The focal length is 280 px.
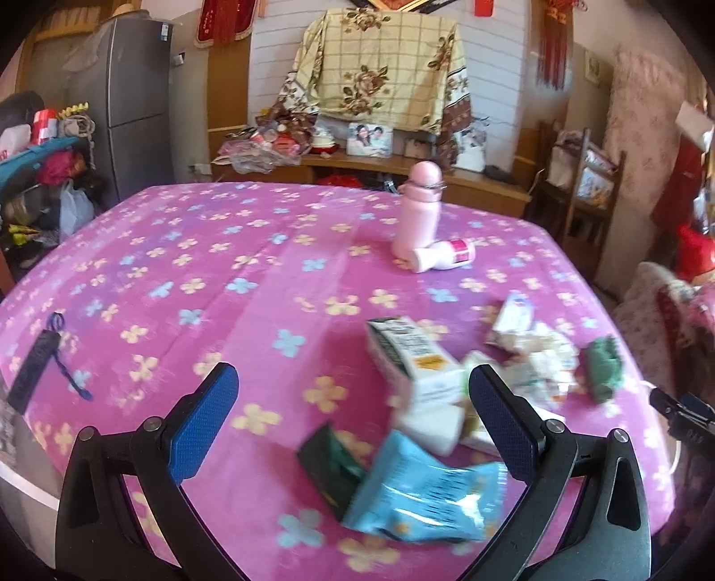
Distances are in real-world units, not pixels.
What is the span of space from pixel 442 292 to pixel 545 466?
37.1 cm

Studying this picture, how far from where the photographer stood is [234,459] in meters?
0.192

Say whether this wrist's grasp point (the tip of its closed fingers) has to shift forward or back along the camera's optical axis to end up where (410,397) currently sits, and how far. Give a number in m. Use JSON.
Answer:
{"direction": "forward", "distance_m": 0.070}

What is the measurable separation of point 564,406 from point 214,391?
358 millimetres

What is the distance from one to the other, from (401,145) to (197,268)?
150.5 cm

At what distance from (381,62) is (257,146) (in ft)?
2.777

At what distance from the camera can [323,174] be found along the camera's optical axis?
4.792 ft

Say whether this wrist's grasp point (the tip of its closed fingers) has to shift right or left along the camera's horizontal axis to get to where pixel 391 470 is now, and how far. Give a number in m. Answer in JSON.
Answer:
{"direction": "right", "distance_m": 0.027}

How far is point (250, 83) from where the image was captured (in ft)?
4.326

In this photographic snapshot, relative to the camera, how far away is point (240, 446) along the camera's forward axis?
7.99 inches

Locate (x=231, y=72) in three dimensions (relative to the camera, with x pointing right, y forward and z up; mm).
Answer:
(-815, 1259, 1467)

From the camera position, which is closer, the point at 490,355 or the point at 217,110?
the point at 490,355

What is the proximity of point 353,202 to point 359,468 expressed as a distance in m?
0.629

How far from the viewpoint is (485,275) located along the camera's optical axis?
45.7 centimetres

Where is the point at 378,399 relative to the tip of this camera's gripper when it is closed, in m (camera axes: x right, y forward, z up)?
(0.024, 0.127, -0.071)

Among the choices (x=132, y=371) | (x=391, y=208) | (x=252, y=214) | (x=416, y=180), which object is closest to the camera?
(x=132, y=371)

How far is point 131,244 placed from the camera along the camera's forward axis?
471 mm

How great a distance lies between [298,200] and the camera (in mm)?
678

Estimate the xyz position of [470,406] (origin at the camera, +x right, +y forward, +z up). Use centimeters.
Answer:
(11.4, 23.4, -11.1)

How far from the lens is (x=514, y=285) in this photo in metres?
0.440

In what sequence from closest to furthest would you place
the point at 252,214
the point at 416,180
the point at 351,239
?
the point at 416,180, the point at 351,239, the point at 252,214

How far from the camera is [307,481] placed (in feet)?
0.612

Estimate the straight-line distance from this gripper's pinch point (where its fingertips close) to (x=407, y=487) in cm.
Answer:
10.9

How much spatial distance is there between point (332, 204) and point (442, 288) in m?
0.380

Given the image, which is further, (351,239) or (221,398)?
(351,239)

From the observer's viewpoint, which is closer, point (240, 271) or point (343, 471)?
point (343, 471)

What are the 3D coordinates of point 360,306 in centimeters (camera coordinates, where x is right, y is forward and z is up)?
(0.9, 36.7, -1.9)
